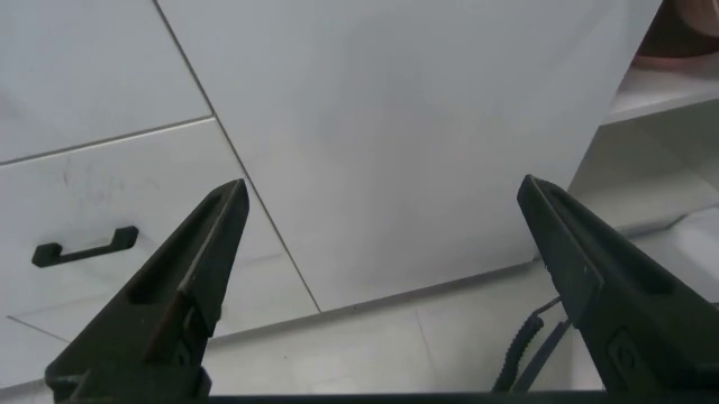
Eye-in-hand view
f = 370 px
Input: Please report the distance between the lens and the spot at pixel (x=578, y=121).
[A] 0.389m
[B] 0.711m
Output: A
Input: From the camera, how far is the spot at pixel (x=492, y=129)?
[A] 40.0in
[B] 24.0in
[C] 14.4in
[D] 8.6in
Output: C
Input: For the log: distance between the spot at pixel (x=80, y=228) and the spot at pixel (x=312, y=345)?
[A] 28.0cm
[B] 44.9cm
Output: B
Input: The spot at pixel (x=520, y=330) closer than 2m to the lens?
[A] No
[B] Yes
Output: B
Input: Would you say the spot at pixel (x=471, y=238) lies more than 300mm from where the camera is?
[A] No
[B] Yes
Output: B
